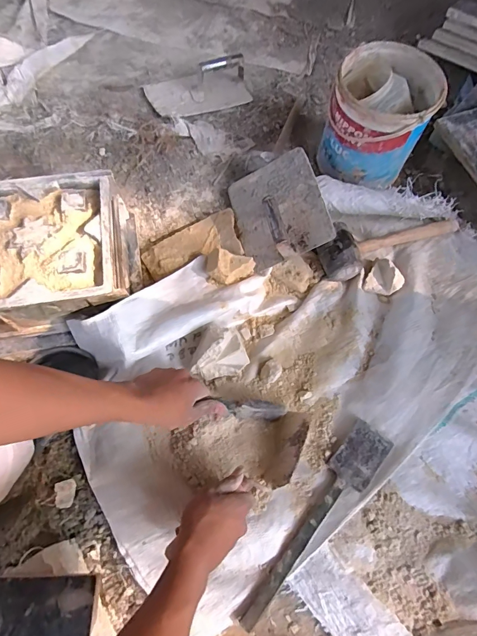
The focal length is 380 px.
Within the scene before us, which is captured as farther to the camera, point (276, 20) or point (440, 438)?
point (276, 20)

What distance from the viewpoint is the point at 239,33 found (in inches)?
39.84

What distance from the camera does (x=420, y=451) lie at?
58.9 centimetres

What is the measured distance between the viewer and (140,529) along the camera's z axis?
52.2 cm

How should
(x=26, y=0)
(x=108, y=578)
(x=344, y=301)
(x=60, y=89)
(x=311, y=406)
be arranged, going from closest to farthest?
(x=108, y=578)
(x=311, y=406)
(x=344, y=301)
(x=60, y=89)
(x=26, y=0)

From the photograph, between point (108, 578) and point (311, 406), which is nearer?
point (108, 578)

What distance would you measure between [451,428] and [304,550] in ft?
0.963

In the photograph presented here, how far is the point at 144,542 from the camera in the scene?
517 mm

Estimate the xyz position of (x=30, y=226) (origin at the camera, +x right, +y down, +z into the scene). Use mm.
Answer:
(-320, -141, 584)

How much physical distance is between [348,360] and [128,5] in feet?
3.712

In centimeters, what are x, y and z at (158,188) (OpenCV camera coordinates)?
(-16.6, -26.9, 78.7)

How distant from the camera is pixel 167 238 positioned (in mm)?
713

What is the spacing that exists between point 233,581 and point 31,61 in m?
1.121

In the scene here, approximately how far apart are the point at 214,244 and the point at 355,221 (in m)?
0.286

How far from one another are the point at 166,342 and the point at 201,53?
0.805 metres

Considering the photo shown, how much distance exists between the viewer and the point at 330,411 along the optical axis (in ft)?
2.036

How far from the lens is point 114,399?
18.04 inches

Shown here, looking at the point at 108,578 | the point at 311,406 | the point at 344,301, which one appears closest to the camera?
the point at 108,578

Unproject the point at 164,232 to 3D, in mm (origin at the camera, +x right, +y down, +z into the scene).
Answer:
(-145, -168, 743)

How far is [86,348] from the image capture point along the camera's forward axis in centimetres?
63.2

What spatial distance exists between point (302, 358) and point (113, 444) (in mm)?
335

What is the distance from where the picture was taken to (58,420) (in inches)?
16.14

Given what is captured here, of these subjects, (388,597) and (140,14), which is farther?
(140,14)
